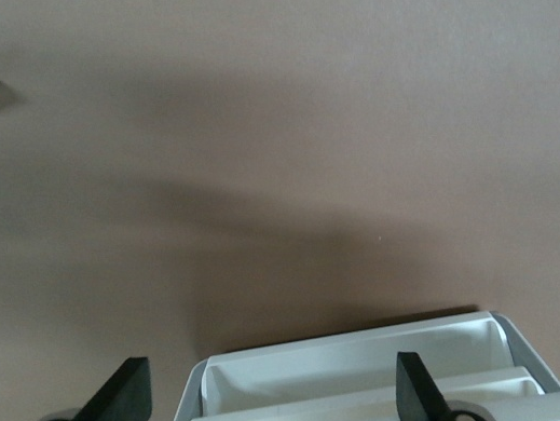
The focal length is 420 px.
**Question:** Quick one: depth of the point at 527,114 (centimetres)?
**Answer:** 29.8 centimetres.

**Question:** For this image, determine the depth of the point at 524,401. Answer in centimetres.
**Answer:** 19.6 centimetres.

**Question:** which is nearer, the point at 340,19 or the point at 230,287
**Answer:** The point at 340,19.

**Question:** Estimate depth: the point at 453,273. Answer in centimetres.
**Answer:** 34.7 centimetres.

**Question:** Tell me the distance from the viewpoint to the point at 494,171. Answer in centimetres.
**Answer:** 31.4 centimetres.

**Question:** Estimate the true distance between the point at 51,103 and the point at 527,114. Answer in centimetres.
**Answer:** 34.6 centimetres.

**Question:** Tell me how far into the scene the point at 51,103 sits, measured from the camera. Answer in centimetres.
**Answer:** 30.5 centimetres.

